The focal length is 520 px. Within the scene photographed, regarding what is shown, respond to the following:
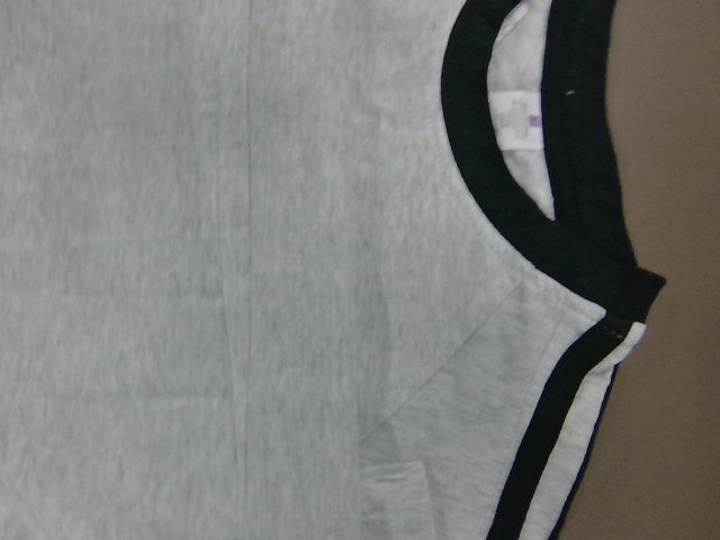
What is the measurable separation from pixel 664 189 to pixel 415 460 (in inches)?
6.00

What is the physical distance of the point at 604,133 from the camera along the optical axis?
22.1 centimetres

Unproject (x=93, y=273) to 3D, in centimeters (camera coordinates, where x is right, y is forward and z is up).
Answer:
(-11.0, 21.4, -0.2)

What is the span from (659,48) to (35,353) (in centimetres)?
29.4

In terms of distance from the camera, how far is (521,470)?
7.89 inches

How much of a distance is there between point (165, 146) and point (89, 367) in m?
0.096

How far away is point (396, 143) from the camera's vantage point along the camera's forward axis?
0.222m

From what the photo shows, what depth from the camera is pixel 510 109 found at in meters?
0.224

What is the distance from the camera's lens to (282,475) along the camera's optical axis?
0.200m

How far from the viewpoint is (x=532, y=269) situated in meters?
0.213

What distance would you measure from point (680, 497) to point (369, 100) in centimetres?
20.3

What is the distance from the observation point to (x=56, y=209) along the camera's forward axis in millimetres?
218

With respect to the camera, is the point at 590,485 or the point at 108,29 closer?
the point at 590,485

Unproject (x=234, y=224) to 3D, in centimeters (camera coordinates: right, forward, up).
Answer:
(-5.3, 21.8, 1.8)

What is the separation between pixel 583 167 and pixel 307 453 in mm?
162

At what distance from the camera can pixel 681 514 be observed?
0.658ft

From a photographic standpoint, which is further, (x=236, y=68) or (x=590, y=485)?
(x=236, y=68)

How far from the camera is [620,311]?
209 millimetres

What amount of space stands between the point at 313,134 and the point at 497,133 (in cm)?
7.9

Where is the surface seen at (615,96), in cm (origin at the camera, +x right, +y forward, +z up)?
(11.0, 22.5, 7.5)
